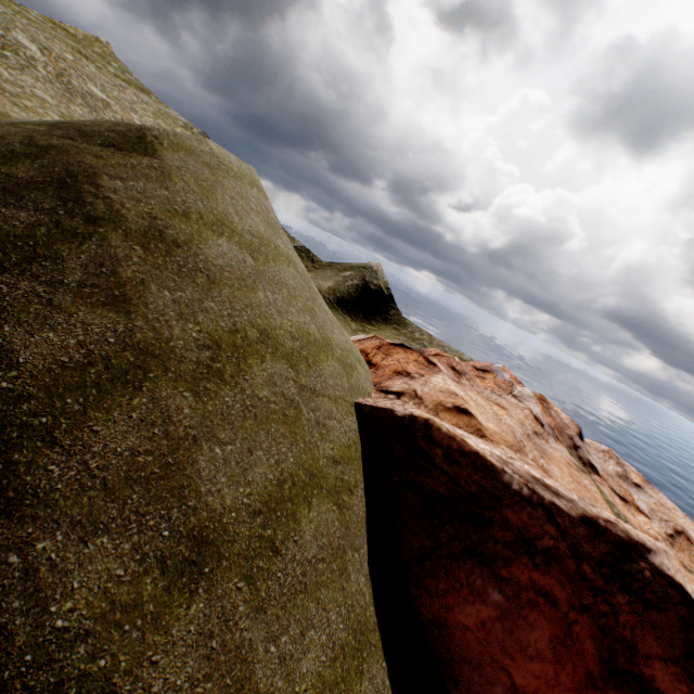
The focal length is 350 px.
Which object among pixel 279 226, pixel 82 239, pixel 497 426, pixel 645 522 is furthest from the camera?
pixel 645 522

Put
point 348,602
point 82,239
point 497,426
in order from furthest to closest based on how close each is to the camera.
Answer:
1. point 497,426
2. point 348,602
3. point 82,239

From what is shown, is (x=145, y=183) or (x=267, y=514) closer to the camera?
(x=267, y=514)

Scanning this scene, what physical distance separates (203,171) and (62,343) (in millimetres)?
6926

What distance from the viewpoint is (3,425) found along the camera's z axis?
5.18 metres

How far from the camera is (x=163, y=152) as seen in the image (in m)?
9.86

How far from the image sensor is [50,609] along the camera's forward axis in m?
4.70

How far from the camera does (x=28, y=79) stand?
2286 centimetres

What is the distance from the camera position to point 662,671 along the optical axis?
30.8 feet

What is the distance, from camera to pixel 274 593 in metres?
6.85

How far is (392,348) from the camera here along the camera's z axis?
17000 mm

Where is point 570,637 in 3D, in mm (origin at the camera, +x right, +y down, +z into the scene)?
(6272, 8124, 9719)

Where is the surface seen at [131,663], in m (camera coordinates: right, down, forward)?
(-3.11, 4.57, 5.01)

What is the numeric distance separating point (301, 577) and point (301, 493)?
65.1 inches

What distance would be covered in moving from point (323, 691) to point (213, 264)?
9645 millimetres

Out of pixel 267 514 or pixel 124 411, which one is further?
pixel 267 514

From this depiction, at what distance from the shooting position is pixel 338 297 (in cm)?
2920

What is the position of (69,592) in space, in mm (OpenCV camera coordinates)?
(-3892, 3451, 4875)

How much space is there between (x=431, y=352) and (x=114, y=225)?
15843 mm

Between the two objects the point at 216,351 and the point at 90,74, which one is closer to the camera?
the point at 216,351

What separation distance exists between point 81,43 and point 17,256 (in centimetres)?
6566

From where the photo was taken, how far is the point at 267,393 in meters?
8.45

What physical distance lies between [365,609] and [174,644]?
4.85m
